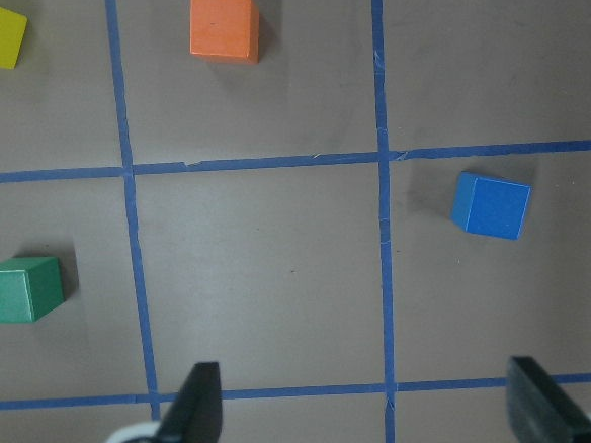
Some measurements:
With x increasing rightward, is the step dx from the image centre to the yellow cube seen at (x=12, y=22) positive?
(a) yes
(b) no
b
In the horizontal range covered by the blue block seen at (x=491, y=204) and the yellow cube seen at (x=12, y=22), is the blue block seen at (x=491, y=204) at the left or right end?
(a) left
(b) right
b
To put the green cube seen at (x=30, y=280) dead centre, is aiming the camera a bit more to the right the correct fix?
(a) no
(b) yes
a
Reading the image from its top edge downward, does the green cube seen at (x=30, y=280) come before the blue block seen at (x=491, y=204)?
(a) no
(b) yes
a
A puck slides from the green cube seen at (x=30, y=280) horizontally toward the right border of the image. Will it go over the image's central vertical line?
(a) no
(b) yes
b
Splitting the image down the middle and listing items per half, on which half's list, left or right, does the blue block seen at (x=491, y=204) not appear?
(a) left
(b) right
a
